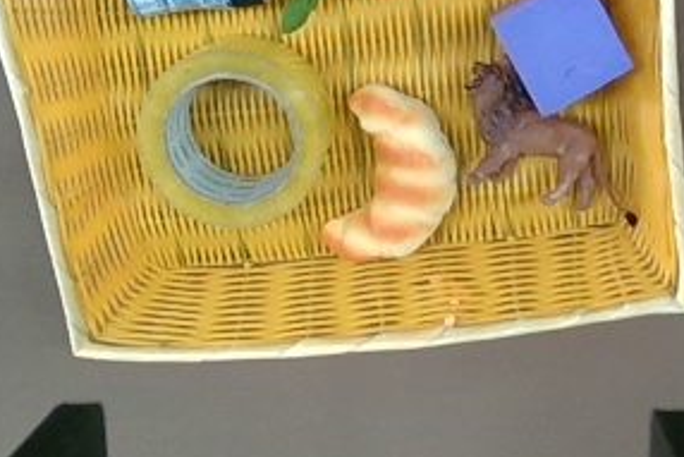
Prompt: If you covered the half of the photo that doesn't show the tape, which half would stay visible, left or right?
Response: left

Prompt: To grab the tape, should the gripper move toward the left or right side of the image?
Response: left

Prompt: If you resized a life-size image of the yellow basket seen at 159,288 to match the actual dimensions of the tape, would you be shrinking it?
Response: yes

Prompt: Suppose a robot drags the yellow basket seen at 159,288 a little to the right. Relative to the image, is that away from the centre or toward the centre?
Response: toward the centre

